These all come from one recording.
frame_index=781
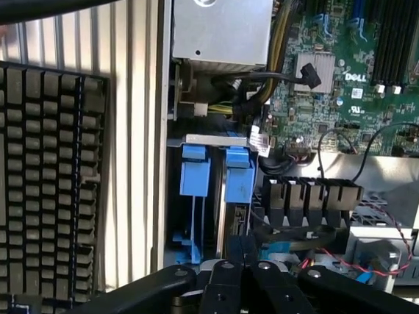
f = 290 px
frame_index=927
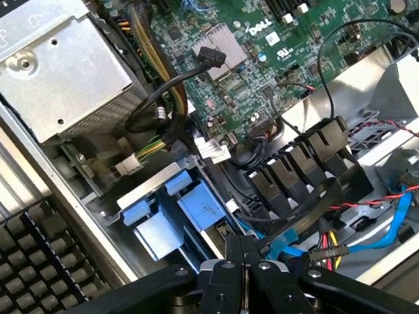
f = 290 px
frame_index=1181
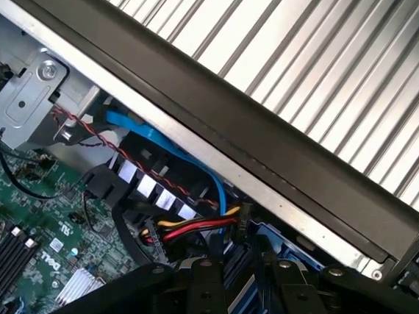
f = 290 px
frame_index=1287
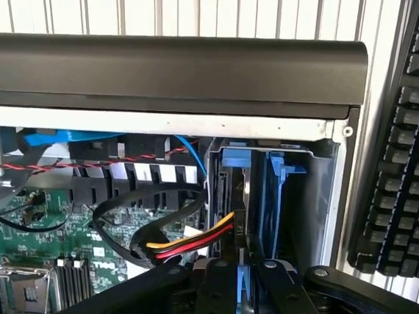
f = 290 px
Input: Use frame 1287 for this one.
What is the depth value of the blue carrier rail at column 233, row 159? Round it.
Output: 6 inches.
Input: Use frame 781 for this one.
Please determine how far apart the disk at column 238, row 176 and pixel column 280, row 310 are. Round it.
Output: 6 inches.
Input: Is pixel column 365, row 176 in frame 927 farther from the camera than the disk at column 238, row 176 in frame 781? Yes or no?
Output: Yes.
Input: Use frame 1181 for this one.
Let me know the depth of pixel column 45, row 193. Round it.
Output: 13 inches.
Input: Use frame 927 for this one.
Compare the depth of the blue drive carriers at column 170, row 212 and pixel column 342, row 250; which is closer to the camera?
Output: Pixel column 342, row 250.
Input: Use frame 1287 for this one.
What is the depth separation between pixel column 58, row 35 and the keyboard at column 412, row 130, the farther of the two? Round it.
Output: 4 inches.
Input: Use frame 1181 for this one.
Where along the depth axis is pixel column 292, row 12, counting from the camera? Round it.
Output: 14 inches.
